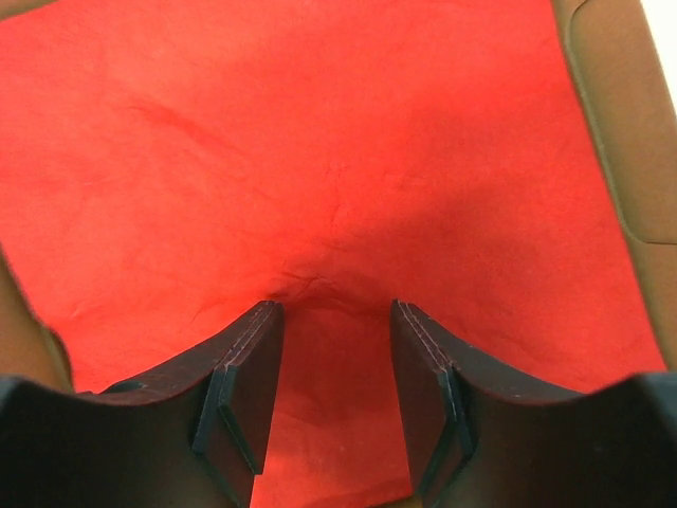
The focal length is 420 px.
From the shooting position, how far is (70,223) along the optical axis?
0.474 ft

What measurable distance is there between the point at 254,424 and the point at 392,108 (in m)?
0.107

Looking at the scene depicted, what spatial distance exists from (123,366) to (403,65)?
144 mm

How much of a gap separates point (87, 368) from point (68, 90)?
0.098m

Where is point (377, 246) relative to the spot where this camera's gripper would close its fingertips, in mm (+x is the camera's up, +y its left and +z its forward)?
(21, -17, -4)

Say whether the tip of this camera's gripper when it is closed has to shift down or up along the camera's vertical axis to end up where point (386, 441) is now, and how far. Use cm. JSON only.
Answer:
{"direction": "down", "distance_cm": 4.8}

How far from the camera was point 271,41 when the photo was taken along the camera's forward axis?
139mm

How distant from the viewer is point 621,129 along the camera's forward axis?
0.430 ft

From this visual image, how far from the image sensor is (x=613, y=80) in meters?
0.128

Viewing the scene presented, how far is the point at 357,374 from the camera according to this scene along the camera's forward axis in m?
0.147

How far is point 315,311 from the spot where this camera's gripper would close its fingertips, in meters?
0.005

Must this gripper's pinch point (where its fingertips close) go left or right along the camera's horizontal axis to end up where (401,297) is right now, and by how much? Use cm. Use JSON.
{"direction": "right", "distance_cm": 2.6}

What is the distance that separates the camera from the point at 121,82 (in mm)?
141

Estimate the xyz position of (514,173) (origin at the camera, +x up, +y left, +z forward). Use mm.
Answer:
(27, -61, 142)

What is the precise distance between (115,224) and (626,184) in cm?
17.4

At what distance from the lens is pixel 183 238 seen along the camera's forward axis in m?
0.145

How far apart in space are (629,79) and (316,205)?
103 mm

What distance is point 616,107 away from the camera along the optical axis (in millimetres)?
130

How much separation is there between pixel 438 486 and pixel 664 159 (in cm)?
11.3

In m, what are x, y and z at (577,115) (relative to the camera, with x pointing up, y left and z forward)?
(0.047, -0.082, 0.140)

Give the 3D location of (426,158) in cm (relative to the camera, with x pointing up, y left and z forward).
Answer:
(3.2, -3.1, 14.2)

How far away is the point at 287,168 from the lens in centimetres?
14.3
